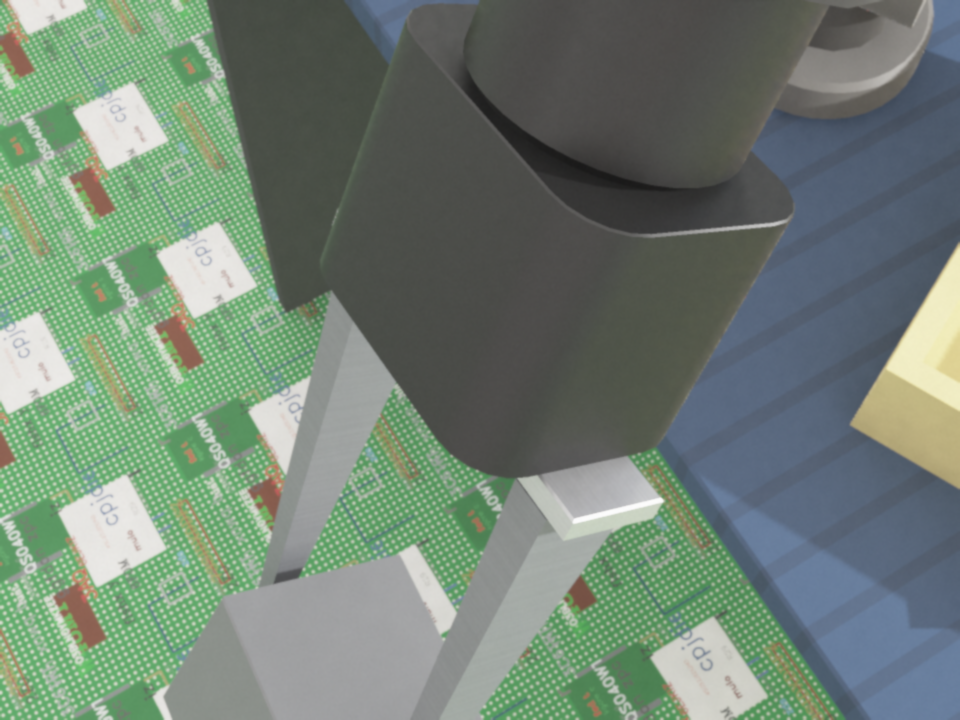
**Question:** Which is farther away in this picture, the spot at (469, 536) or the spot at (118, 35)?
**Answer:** the spot at (118, 35)

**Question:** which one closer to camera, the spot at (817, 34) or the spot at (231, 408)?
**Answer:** the spot at (817, 34)

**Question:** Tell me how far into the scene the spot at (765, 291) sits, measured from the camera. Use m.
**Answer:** 0.843m

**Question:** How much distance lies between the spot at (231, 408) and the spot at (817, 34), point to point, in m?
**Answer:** 1.096m

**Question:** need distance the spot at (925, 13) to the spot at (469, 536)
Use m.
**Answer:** 0.993m

